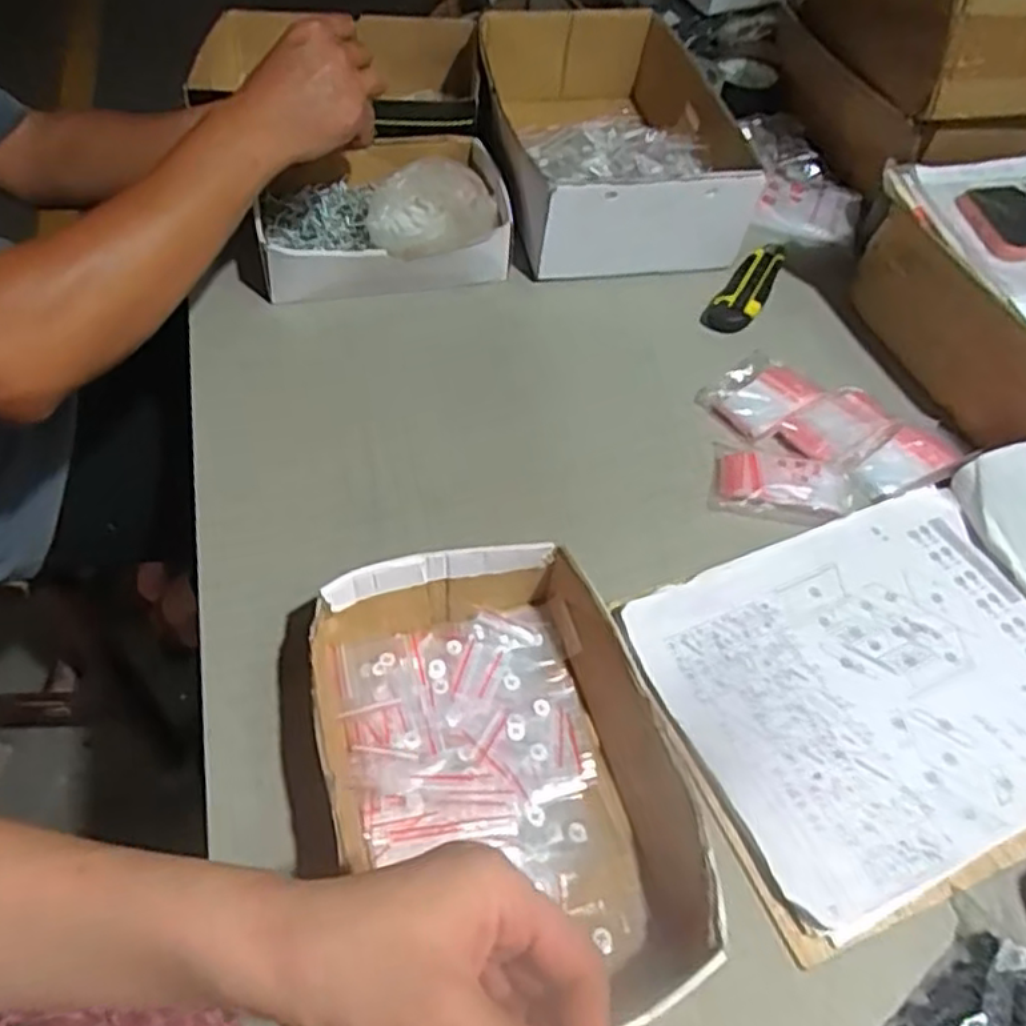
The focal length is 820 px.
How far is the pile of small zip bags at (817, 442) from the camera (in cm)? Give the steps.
Endpoints: (703, 406), (960, 444)
Real size ~ 21.0 cm
Apparent size = sqrt((960 - 703)**2 + (444 - 406)**2) = 260 px
Depth = focal length * real size / apparent size = 820 * 21.0 / 260 = 66.2 cm
